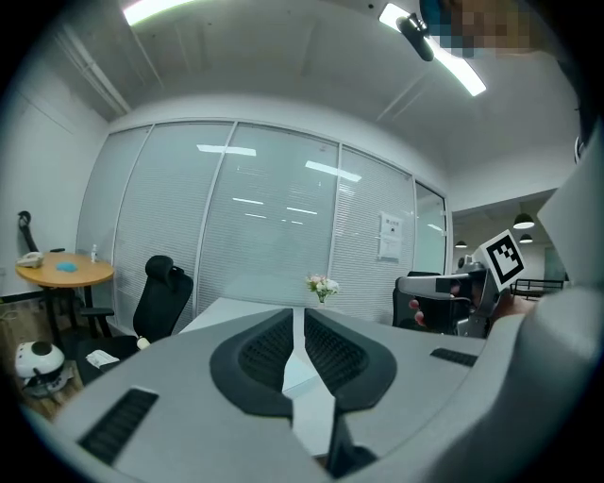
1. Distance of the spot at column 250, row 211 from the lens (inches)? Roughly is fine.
46
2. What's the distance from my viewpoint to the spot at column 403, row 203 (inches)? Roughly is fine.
62
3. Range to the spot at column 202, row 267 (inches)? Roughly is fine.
41
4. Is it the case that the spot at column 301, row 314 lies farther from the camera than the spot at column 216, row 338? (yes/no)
yes
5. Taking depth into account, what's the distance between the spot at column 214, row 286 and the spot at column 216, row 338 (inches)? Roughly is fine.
50
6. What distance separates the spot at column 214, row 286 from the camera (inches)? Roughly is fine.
42
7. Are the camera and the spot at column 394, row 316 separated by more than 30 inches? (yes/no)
yes
